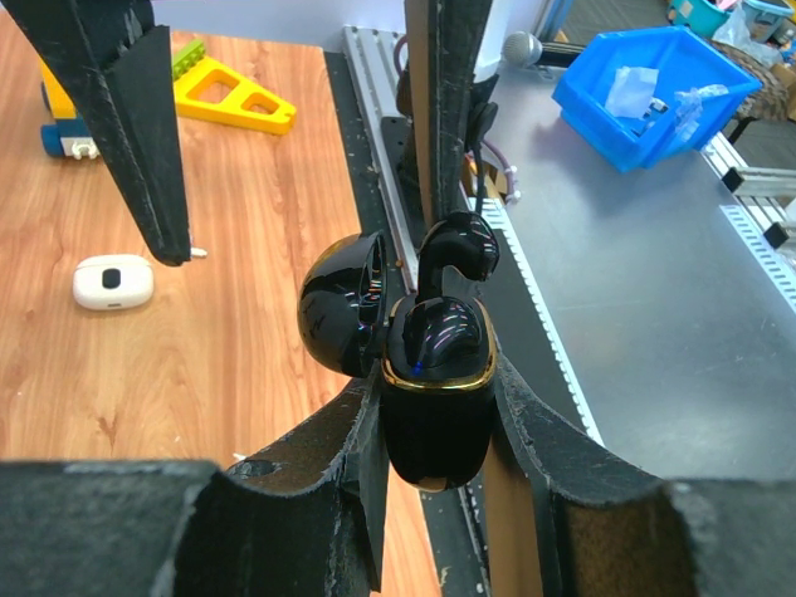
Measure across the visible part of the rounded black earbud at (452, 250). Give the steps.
True size ~ 1.9 cm
Opposite edges: (418, 262), (495, 237)
Size in pixels = sqrt((495 - 418)**2 + (262 - 237)**2) = 81 px
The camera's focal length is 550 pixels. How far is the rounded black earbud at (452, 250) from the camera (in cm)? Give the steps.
Depth = focal length * true size / size in pixels = 550 * 1.9 / 81 = 12.9 cm
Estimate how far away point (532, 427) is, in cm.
9.6
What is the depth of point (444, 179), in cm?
13.4
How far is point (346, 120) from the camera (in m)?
0.649
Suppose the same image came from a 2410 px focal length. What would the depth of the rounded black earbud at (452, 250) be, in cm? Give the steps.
Depth = focal length * true size / size in pixels = 2410 * 1.9 / 81 = 56.5 cm
